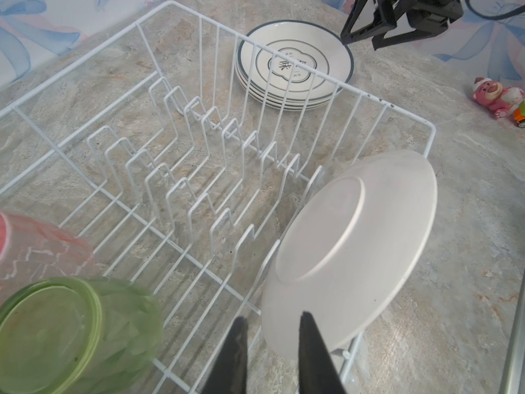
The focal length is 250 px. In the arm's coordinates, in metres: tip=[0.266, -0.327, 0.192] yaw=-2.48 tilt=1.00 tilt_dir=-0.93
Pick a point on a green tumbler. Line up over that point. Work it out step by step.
Green tumbler: at (69, 340)
Spot straight below the gripper: (260, 339)
Error right in the image ≈ -0.112 m
Error up in the image ≈ -0.001 m
Image right, in the arm's axes = (cos(yaw), sin(yaw)) = (cos(-2.48), sin(-2.48)) = (-0.789, -0.614)
Image up, in the arm's axes = (-sin(yaw), cos(yaw)) = (0.614, -0.789)
Move = error right * image right + error up * image up = -0.112 * (-0.789, -0.614) + (-0.001) * (0.614, -0.789) = (0.088, 0.070) m
Target = tip + move = (0.266, -0.327) + (0.088, 0.070) = (0.354, -0.257) m
Distance to move = sqrt(0.088^2 + 0.070^2) = 0.112 m
Already lined up (within 0.02 m)? 0.112 >= 0.02, so no
